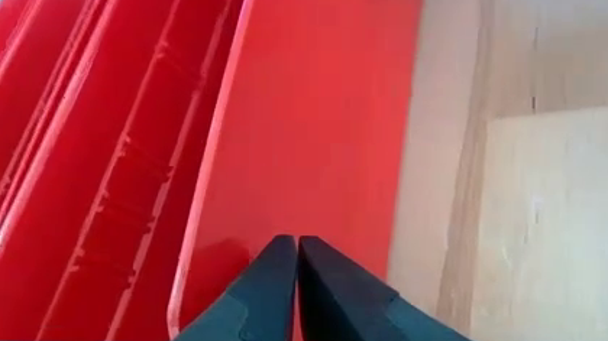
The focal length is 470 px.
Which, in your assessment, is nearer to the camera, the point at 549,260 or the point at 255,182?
the point at 255,182

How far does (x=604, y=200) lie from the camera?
0.497 ft

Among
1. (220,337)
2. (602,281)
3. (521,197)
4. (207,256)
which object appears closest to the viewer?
(220,337)

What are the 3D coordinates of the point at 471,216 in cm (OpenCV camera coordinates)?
(5.8, 1.6, 17.3)

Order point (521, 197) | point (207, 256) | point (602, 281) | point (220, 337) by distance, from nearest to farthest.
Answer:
point (220, 337)
point (207, 256)
point (602, 281)
point (521, 197)

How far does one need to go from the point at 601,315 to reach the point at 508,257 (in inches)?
1.14

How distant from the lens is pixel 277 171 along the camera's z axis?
0.398 feet

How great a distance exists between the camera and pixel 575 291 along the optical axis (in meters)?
0.144

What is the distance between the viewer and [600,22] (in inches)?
7.04

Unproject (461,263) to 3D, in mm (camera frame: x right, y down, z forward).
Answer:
(53, 32, 167)

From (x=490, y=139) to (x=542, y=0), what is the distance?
0.063 meters

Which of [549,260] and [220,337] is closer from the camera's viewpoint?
[220,337]

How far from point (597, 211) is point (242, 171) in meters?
0.112

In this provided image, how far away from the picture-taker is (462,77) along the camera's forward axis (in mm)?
201

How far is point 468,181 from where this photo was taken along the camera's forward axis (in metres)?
0.179

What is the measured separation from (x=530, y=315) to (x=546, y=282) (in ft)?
0.037

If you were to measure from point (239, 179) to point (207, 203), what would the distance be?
0.039ft

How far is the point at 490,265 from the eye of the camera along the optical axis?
0.161 m

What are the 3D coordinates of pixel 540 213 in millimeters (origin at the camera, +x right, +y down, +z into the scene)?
(76, 14, 160)

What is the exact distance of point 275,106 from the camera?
4.90 inches

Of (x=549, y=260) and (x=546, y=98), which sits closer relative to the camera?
(x=549, y=260)

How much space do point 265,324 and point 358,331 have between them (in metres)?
0.013

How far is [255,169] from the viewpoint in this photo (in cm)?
11.4
